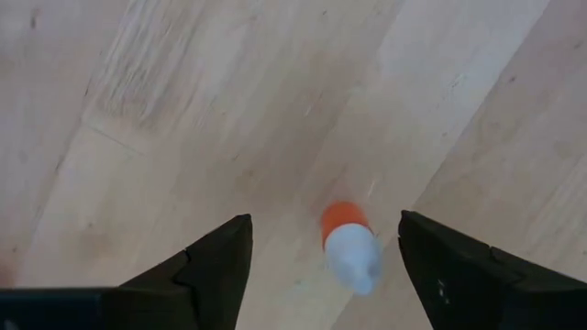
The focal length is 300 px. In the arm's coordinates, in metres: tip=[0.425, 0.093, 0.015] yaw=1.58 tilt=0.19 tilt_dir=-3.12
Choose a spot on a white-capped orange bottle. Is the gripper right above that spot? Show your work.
White-capped orange bottle: at (349, 239)
Where the gripper would land: (319, 206)
Gap right in the image ≈ 0.008 m
Gap up in the image ≈ -0.004 m
Image right, in the arm's axes = (cos(yaw), sin(yaw)) = (cos(1.58), sin(1.58)) = (-0.009, 1.000)
Image up, in the arm's axes = (-sin(yaw), cos(yaw)) = (-1.000, -0.009)
Move = gap right * image right + gap up * image up = 0.008 * (-0.009, 1.000) + (-0.004) * (-1.000, -0.009) = (0.004, 0.008) m
Target = tip + move = (0.425, 0.093) + (0.004, 0.008) = (0.429, 0.101) m
Distance to move = sqrt(0.004^2 + 0.008^2) = 0.009 m
Lined up (within 0.02 m)? 0.009 < 0.02, so yes
